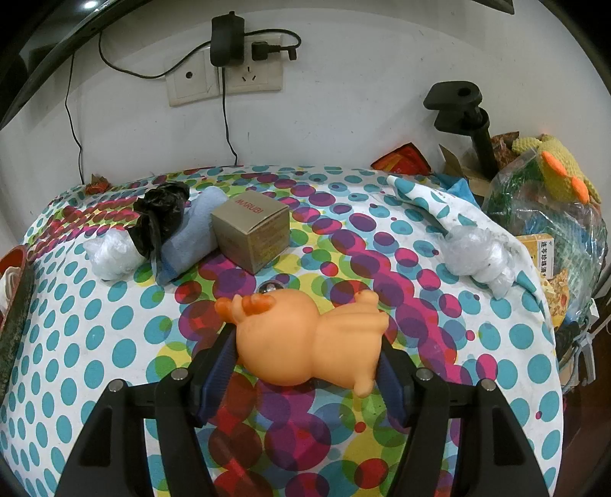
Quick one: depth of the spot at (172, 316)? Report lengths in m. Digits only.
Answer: 0.152
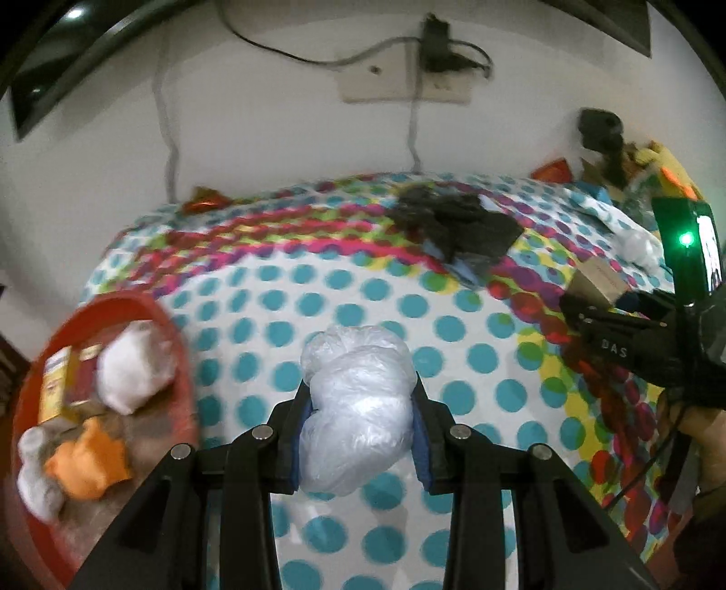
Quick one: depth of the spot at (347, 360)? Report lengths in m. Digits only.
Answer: 0.097
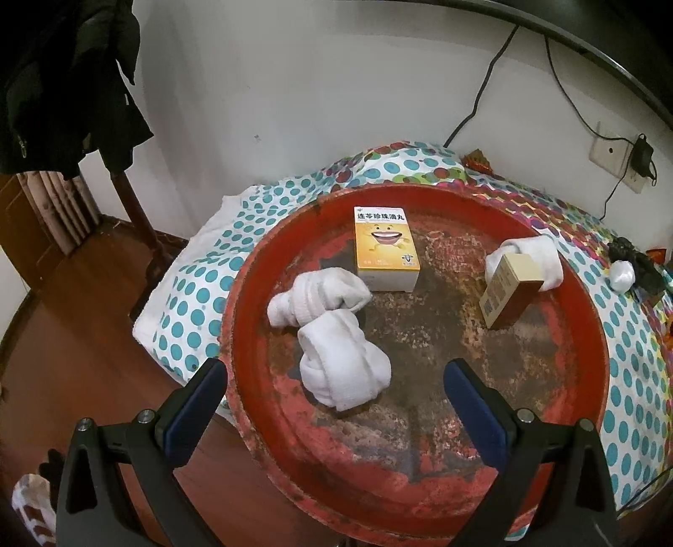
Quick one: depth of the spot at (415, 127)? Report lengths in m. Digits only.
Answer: 0.409
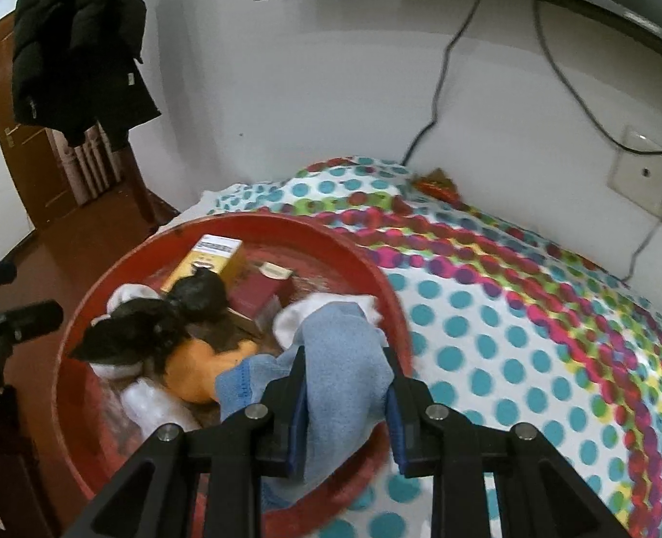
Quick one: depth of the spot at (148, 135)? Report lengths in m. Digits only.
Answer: 1.150
